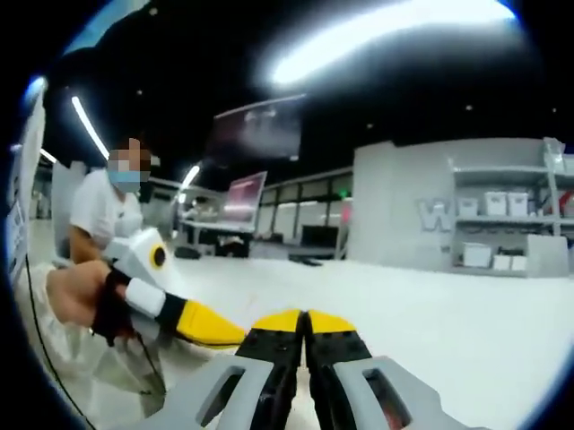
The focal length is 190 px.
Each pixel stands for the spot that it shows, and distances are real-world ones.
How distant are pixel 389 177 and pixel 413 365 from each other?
120.23 inches

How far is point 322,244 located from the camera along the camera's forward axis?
10.406 feet

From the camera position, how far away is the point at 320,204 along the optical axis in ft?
14.32

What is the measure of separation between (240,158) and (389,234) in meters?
2.45

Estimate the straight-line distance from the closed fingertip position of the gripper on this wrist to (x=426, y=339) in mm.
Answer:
208

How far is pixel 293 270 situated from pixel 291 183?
14.951ft

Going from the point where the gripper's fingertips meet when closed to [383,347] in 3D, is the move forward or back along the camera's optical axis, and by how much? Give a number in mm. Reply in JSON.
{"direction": "forward", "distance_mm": 54}

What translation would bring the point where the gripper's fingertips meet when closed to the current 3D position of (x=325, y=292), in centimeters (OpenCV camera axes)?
(5.3, 11.3, 30.9)

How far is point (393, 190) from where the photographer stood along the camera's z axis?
268.5 cm

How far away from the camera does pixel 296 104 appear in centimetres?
76.5

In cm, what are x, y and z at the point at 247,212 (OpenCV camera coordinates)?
(-21.6, -4.3, 79.3)

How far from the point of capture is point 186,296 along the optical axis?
258 mm

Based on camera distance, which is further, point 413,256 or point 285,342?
point 413,256

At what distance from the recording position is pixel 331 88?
2.03 metres

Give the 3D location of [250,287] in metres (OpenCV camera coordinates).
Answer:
(-0.106, 0.143, 0.396)

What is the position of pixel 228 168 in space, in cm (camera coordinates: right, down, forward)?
(-34.6, -26.6, 86.6)

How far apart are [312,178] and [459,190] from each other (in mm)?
3426

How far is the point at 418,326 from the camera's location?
0.762 feet

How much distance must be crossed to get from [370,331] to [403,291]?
1.055 feet

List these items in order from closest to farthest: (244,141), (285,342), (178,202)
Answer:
(285,342) < (244,141) < (178,202)

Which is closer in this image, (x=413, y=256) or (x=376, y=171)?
(x=413, y=256)

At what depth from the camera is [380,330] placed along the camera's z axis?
0.762 feet

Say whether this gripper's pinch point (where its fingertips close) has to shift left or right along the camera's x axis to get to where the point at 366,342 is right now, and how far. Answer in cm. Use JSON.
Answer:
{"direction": "right", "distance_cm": 7.5}

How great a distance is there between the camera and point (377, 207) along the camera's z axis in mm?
2814

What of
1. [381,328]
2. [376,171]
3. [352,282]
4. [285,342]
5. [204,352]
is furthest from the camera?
[376,171]

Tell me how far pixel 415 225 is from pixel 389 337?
2.74 meters

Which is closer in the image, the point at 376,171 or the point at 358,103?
the point at 358,103
